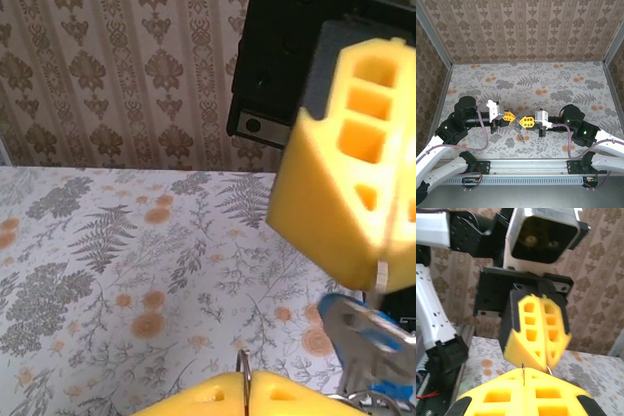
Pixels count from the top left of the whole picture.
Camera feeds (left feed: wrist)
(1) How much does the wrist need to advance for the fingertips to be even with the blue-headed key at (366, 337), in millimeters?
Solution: 8 millimeters
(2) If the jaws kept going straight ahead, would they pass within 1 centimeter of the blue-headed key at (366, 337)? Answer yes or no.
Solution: no
